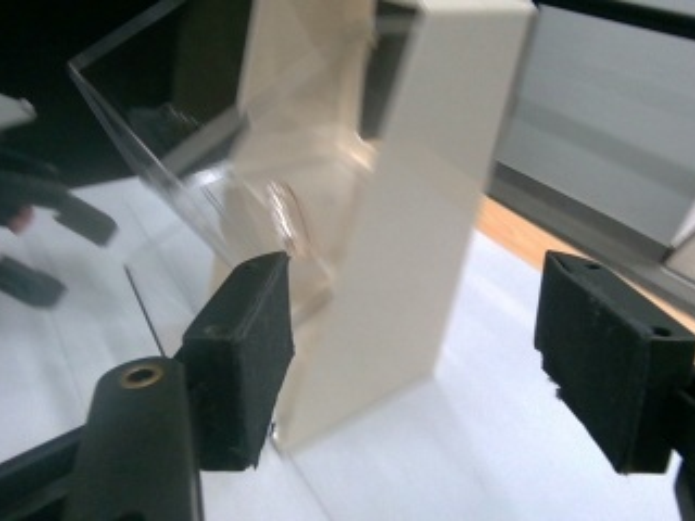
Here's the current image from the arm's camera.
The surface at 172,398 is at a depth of 0.06 m.
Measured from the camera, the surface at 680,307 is 1.39 m away.
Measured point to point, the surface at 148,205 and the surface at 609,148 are 1.56 m apart.
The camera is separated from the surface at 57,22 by 0.63 m.
